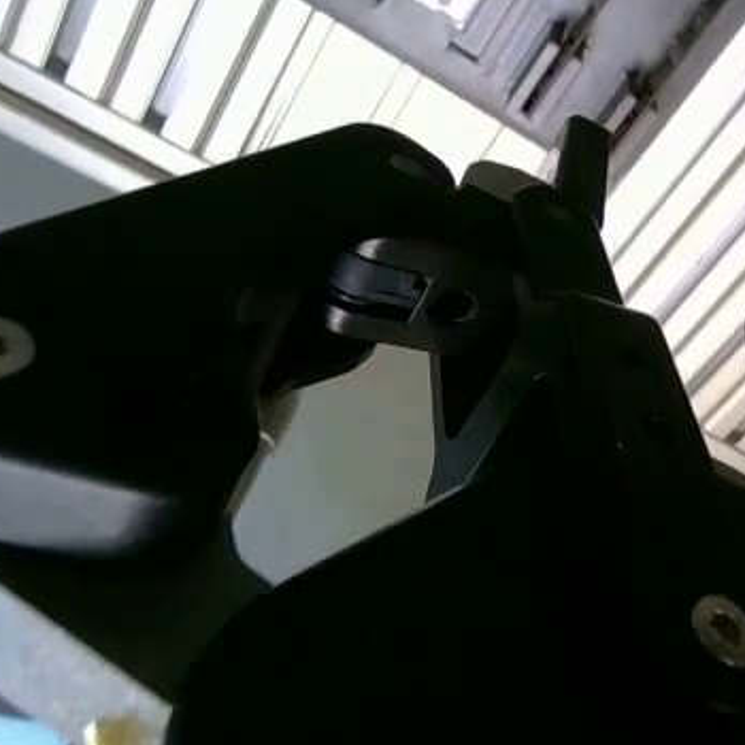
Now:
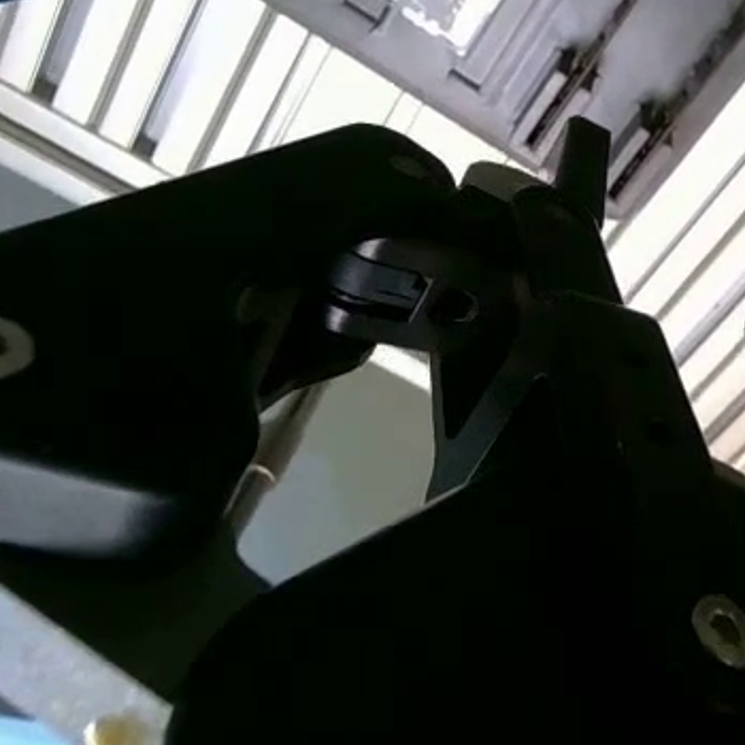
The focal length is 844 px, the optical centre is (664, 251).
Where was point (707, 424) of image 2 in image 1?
[692, 374]
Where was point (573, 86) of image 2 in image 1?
[565, 56]
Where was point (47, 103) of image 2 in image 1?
[60, 79]
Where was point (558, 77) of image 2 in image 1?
[551, 48]
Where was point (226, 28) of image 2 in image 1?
[233, 5]
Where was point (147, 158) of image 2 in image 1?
[157, 131]
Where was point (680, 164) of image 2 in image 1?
[664, 128]
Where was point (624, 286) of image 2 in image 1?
[613, 245]
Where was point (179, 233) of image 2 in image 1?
on the gripper
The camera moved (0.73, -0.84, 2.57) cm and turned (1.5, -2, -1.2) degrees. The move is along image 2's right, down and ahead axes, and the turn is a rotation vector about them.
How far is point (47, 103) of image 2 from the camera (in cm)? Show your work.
In image 1: (60, 79)
Lens distortion: too large to triangulate
Depth ≈ 33.1 cm
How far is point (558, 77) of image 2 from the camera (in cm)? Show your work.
In image 1: (551, 48)
Lens distortion: small
Corrected for the turn = (551, 48) rotated by (-1.5, 2, 1.2) degrees = (585, 70)
Parallax in x = 585 − 558 = 27 px
Pixels from centre = 585 − 664 = -79 px
Depth = (focal length × move right − pixels from centre × move ahead) / parallax = (844 × 0.73 − (-79) × 2.57) / 27 = (616.12 − (-203.03)) / 27 = 819.15 / 27 = 30.3 cm
